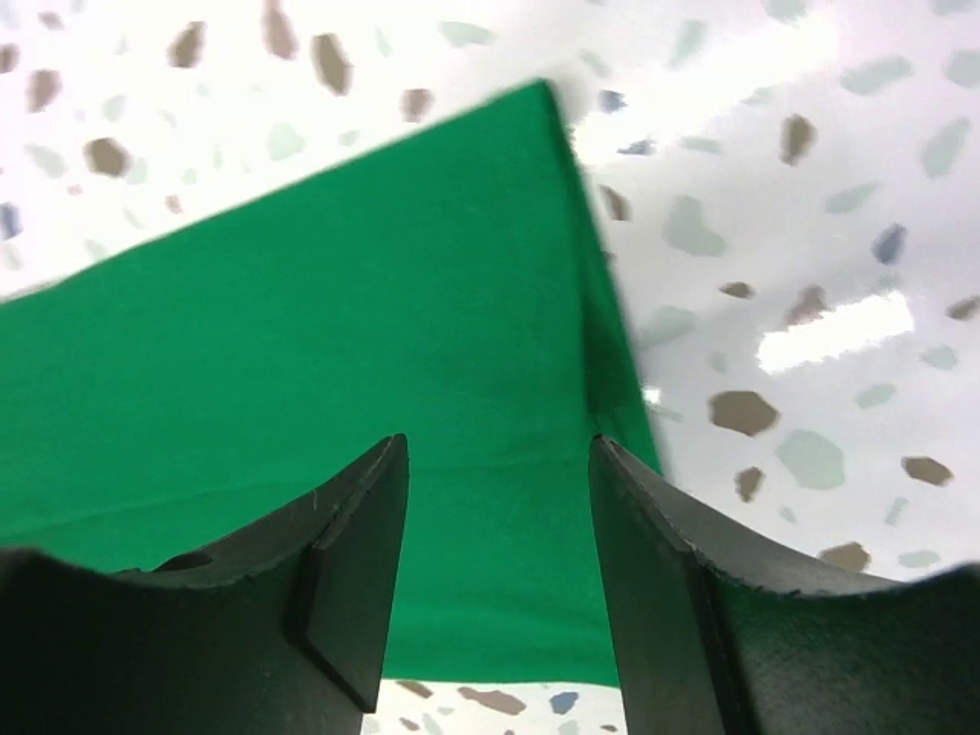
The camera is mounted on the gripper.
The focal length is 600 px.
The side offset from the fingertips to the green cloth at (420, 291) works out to 29 millimetres to the left.
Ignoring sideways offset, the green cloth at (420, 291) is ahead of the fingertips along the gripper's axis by 82 millimetres.
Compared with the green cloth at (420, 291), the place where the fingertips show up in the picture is lower.
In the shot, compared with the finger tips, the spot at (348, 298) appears higher.
